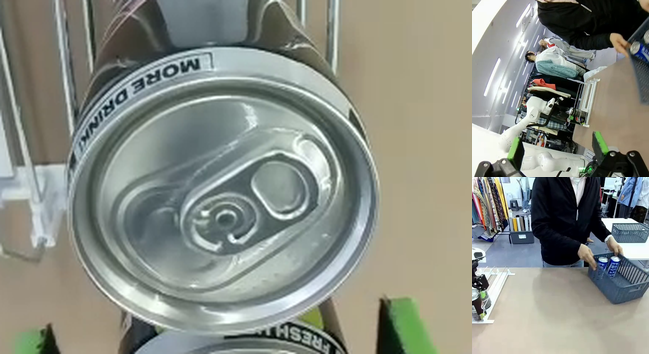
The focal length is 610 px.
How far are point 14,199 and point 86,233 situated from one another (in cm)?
17.9

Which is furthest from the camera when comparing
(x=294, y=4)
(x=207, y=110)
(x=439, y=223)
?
(x=439, y=223)

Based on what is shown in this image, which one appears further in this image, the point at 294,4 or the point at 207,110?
the point at 294,4

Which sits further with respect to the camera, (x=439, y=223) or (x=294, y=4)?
(x=439, y=223)

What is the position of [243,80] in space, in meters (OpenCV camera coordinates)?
(0.001, -0.015, 0.093)

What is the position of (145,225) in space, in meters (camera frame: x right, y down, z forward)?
(-0.016, 0.008, 0.105)

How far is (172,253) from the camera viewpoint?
4.24 inches

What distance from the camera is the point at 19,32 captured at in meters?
0.226

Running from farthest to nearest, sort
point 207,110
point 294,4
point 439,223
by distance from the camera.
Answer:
point 439,223
point 294,4
point 207,110

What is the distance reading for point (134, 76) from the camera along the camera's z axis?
97 mm

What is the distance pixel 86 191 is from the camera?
10.1 cm

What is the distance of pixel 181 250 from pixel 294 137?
29 millimetres

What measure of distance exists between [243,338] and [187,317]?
0.59 inches

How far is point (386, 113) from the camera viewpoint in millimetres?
262

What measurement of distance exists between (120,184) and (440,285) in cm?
26.3

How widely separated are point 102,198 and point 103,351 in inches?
9.66

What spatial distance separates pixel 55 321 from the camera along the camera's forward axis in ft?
1.011

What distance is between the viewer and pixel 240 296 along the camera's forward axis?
0.113 m

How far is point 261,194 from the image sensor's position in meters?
0.102

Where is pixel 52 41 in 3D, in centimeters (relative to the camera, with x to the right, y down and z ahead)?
(-7.2, -5.4, 22.9)

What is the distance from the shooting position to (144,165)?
0.326 feet
